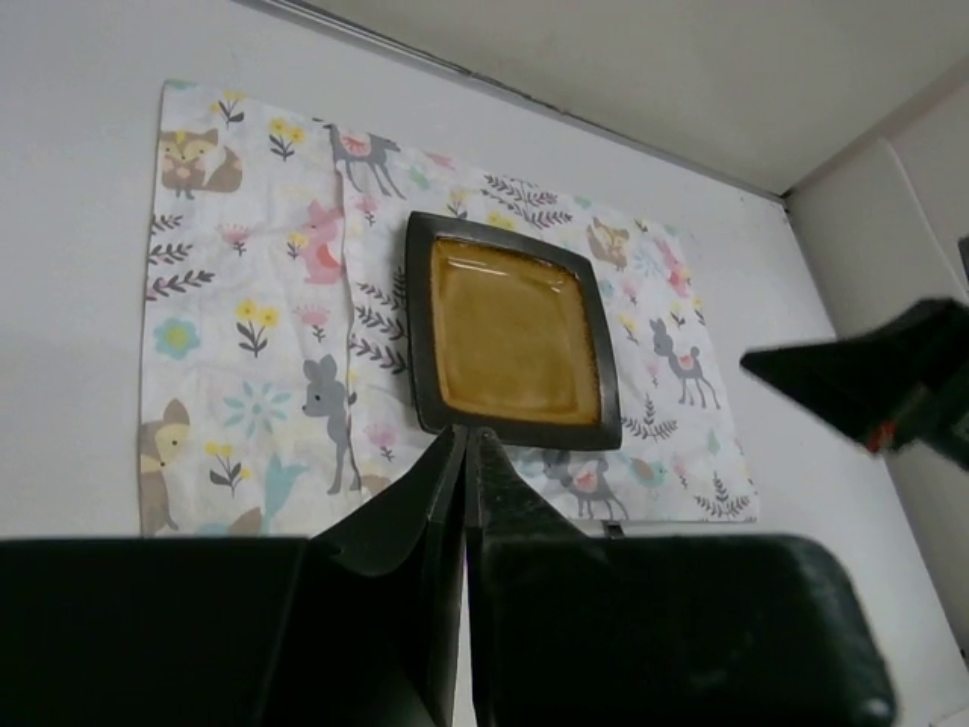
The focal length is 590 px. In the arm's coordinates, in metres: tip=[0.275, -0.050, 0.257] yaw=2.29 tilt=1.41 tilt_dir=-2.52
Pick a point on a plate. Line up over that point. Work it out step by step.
Plate: pixel (512, 330)
Where the gripper would land: (263, 578)
Error right in the image ≈ 0.170 m
Error up in the image ≈ 0.217 m
Image right, in the arm's axes = (cos(yaw), sin(yaw)) = (cos(2.29), sin(2.29)) = (-0.659, 0.752)
Image up, in the arm's axes = (-sin(yaw), cos(yaw)) = (-0.752, -0.659)
Move = error right × image right + error up × image up = 0.170 × (-0.659, 0.752) + 0.217 × (-0.752, -0.659) = (-0.275, -0.015) m
Goal = tip + move = (0.275, -0.050) + (-0.275, -0.015) = (0.000, -0.065) m
Distance to move = √((-0.275)² + (-0.015)²) = 0.275 m
Lined up to begin with (within 0.02 m)? 0.275 ≥ 0.02, so no
